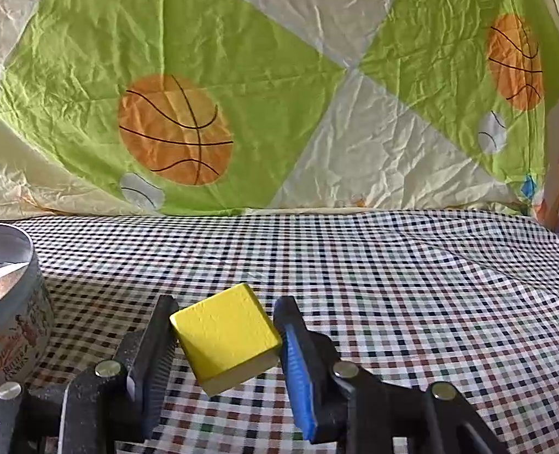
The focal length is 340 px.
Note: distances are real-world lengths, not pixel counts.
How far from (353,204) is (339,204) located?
0.02 metres

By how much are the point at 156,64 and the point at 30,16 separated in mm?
222

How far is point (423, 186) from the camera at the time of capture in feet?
1.56

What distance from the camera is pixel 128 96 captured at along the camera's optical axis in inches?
15.25

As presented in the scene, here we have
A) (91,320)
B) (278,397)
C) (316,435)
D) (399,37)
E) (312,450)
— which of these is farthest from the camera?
(399,37)

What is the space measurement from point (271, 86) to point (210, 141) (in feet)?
0.36

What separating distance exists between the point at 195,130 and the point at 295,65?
0.16 m

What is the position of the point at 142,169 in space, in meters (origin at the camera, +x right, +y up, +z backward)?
(-0.192, 0.081, -0.441)

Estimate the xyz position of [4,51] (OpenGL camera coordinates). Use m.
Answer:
(-0.397, 0.268, -0.322)

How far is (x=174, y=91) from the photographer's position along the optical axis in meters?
0.39

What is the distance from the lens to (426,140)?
45.0 cm

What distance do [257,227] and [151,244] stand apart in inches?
5.58

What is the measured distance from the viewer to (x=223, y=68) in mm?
388

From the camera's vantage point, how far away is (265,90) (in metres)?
0.41

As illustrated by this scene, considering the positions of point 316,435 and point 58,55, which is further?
point 58,55

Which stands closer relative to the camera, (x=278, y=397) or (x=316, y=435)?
(x=316, y=435)

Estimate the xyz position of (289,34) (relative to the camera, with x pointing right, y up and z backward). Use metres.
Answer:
(0.020, 0.244, -0.379)

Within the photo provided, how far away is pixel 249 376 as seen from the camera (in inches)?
4.03

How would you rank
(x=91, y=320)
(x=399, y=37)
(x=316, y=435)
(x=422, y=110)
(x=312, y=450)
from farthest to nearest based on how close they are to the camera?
(x=422, y=110) → (x=399, y=37) → (x=91, y=320) → (x=312, y=450) → (x=316, y=435)

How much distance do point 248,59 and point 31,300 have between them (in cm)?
36.3

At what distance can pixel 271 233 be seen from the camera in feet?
1.43

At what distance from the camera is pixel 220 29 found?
367 mm

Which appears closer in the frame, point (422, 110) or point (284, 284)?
point (284, 284)
